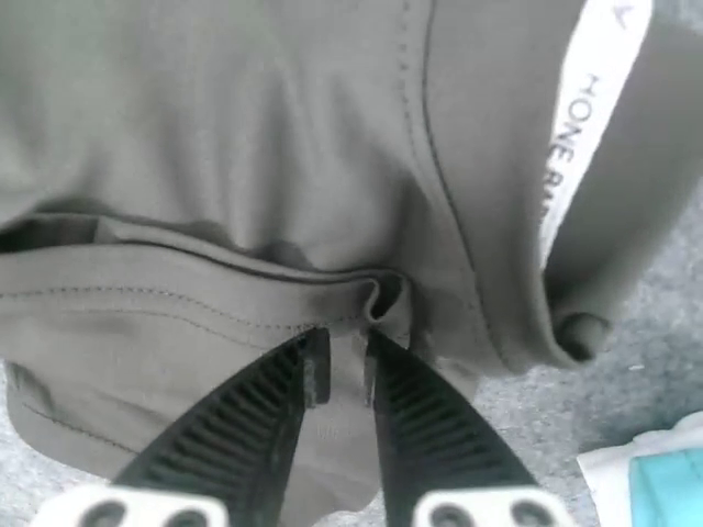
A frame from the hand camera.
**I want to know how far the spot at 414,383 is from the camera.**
Somewhere near 10.7 cm.

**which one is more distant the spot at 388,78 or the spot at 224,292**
Probably the spot at 224,292.

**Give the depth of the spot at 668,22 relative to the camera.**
It's about 10.0 cm away.

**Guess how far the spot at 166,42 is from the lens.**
I'd estimate 10.6 cm.

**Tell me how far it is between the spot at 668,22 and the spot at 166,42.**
That's roughly 10.4 cm.

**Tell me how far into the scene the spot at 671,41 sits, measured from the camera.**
It's about 10.1 cm away.

